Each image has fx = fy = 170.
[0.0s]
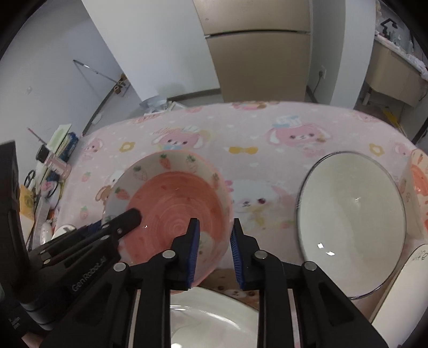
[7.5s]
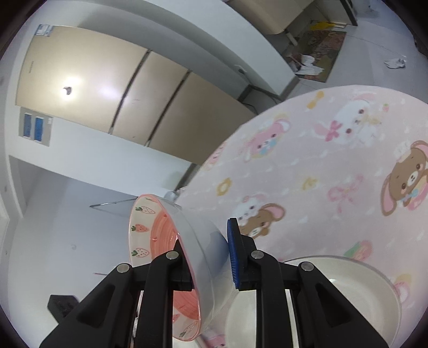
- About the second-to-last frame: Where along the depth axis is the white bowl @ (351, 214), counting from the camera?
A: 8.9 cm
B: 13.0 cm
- B
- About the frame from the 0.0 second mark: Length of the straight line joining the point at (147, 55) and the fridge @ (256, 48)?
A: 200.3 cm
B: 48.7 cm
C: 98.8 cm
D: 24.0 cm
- C
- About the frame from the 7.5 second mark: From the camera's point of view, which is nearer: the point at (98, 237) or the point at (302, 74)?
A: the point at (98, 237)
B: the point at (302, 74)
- B
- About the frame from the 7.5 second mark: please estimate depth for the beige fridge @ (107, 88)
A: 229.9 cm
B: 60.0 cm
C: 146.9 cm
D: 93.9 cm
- B
